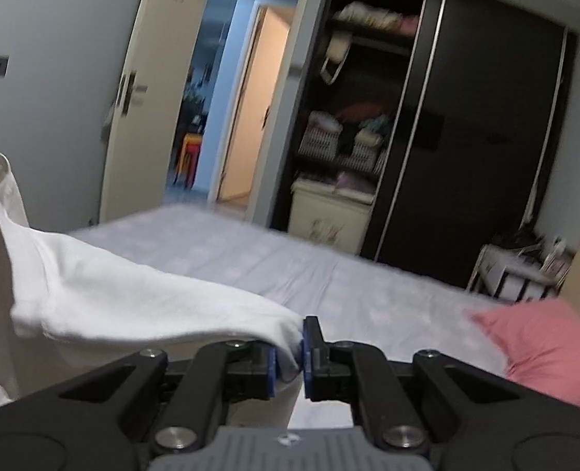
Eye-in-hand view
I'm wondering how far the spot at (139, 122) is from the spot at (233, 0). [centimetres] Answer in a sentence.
The spot at (139, 122) lies at a distance from the spot at (233, 0) of about 224.0 centimetres.
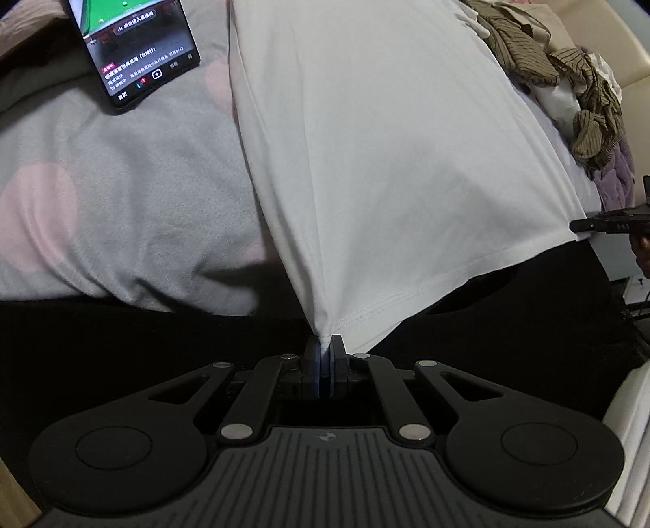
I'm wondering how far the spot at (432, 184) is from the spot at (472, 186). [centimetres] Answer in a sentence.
The spot at (432, 184) lies at a distance from the spot at (472, 186) of about 5.4 centimetres.
